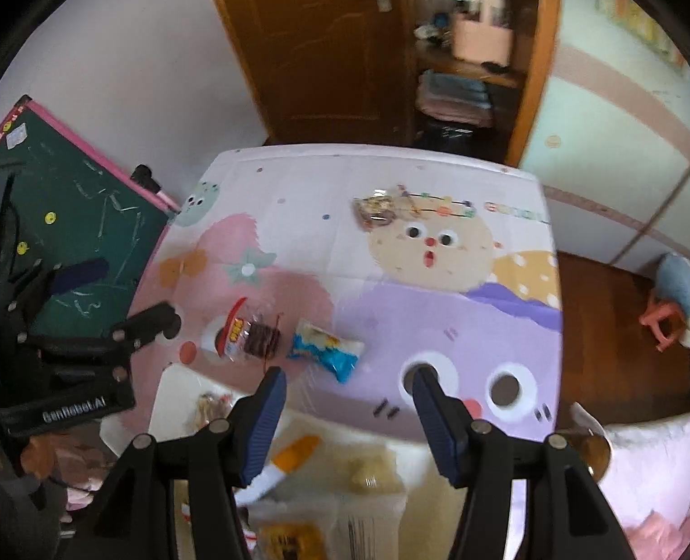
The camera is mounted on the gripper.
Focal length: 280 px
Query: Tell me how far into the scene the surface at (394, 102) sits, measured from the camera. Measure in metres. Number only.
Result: 1.181
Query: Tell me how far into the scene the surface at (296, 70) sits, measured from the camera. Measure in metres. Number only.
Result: 1.111
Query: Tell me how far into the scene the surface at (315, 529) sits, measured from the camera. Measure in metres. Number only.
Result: 0.170
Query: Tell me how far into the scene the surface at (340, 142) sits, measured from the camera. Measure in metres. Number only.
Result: 1.494
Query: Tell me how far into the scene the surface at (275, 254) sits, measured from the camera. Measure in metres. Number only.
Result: 0.380
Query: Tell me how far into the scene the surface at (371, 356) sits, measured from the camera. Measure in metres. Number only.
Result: 0.296
